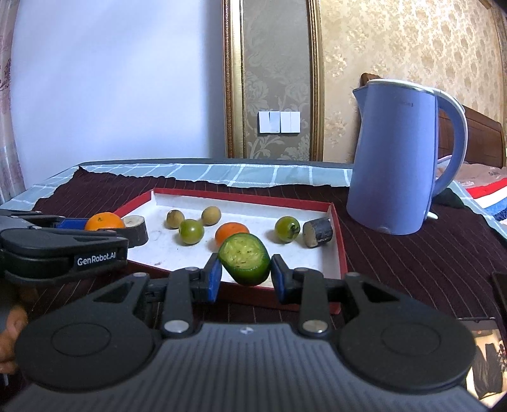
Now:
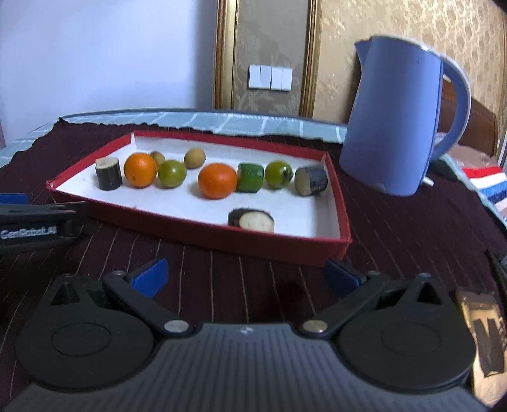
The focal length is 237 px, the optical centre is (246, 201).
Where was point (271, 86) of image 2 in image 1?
[281, 130]
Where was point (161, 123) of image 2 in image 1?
[178, 176]
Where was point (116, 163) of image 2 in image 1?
[143, 222]
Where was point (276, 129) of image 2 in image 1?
[287, 177]
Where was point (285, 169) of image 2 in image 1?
[293, 224]
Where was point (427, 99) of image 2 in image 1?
[424, 139]
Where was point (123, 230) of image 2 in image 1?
hidden
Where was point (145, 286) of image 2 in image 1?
hidden
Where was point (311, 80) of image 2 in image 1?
[319, 121]
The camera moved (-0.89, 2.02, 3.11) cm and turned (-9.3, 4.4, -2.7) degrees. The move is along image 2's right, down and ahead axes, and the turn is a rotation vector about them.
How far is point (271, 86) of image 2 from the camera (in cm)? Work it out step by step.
Match in image 1: (281, 130)
Lens distortion: too large to triangulate
Depth: about 84.5 cm
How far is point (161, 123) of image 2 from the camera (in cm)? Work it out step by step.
Match in image 1: (178, 176)
Lens distortion: too large to triangulate
Depth: about 51.9 cm
